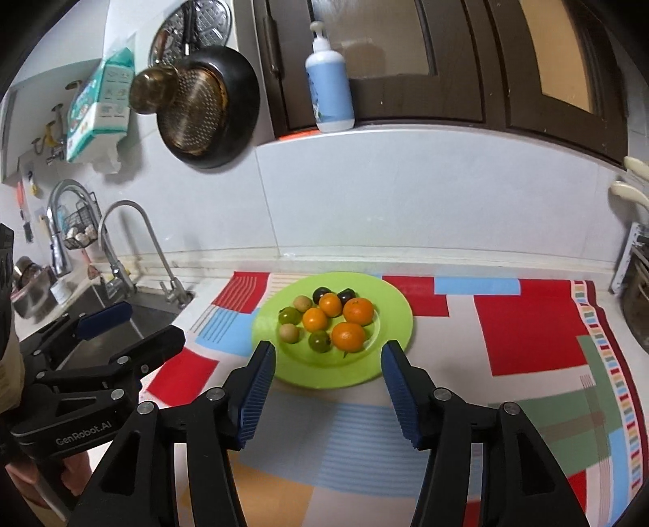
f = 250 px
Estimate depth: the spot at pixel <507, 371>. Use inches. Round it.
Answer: 9 inches.
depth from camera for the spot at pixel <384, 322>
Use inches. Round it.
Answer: Estimated at 13 inches.
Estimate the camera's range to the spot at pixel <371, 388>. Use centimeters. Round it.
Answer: Looks like 26 centimeters.
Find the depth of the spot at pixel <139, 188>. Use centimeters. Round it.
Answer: 45 centimeters.
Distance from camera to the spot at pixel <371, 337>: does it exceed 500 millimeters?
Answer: no
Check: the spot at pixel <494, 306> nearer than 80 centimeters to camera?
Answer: yes
